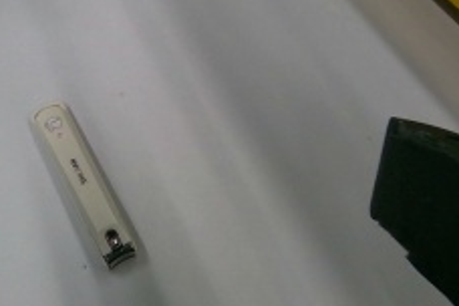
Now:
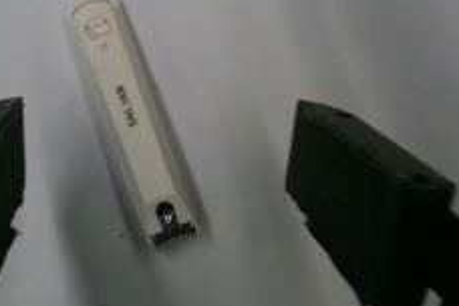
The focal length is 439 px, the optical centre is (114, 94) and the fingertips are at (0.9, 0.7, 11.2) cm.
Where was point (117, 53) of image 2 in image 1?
[69, 138]
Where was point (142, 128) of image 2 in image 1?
[90, 183]
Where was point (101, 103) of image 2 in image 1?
[60, 172]
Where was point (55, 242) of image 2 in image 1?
[38, 281]
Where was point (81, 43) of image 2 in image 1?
[43, 134]
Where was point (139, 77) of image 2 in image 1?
[85, 152]
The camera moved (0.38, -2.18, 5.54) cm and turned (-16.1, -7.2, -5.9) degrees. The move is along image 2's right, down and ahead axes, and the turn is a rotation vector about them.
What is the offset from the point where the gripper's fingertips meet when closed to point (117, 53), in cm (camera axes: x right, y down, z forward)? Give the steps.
Same point in image 1: (69, 138)
Lens distortion: small
With the camera's turn undone = (69, 138) rotated by (16.1, 7.2, 5.9) degrees = (126, 12)
Parallax in y = 12 - 53 = -41 px
Pixels from centre = 12 - 94 = -82 px
Depth = (focal length * move down - pixels from centre * move ahead) / parallax = (439 * (-2.18) - (-82) * 5.54) / (-41) = (-957.02 - (-454.28)) / (-41) = -502.74 / (-41) = 12.3 cm
Right of the camera = (x - centre x) * depth / focal length = (117 - 114) * 12.3 / 439 = 0.1 cm
Down from the camera = (y - centre y) * depth / focal length = (53 - 94) * 12.3 / 439 = -1.1 cm
Offset = (right, down, depth) - fingertips = (0.1, -1.1, 12.3) - (0.9, 0.7, 11.2) = (-0.8, -1.8, 1.1) cm
Is that point where the fingertips would close? no
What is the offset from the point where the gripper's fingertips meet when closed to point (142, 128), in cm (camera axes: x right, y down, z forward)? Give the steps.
Same point in image 1: (90, 183)
Lens distortion: small
With the camera's turn undone = (90, 183) rotated by (16.1, 7.2, 5.9) degrees = (143, 58)
Parallax in y = 58 - 128 = -70 px
Pixels from centre = 58 - 94 = -36 px
Depth = (focal length * move down - pixels from centre * move ahead) / parallax = (439 * (-2.18) - (-36) * 5.54) / (-70) = (-957.02 - (-199.44)) / (-70) = -757.58 / (-70) = 10.8 cm
Right of the camera = (x - centre x) * depth / focal length = (142 - 114) * 10.8 / 439 = 0.7 cm
Down from the camera = (y - centre y) * depth / focal length = (128 - 94) * 10.8 / 439 = 0.8 cm
Offset = (right, down, depth) - fingertips = (0.7, 0.8, 10.8) - (0.9, 0.7, 11.2) = (-0.2, 0.1, -0.4) cm
Is that point where the fingertips would close? yes
